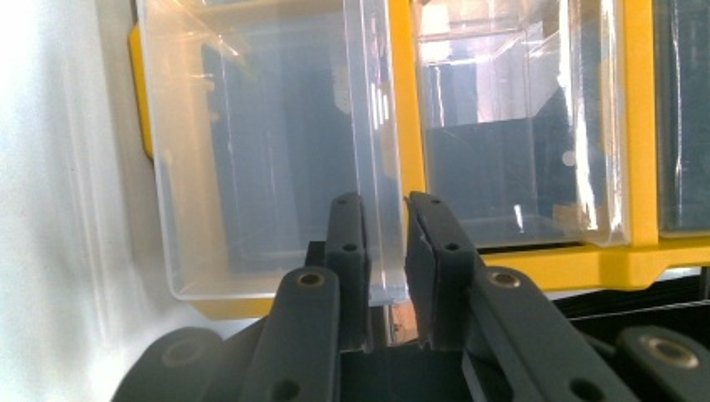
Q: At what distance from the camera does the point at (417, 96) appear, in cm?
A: 15.3
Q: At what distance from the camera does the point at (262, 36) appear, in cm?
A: 14.8
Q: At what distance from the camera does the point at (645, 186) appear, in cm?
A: 14.8
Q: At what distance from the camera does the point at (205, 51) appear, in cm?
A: 14.5
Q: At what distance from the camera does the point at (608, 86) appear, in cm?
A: 14.9
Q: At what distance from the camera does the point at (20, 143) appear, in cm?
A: 10.1
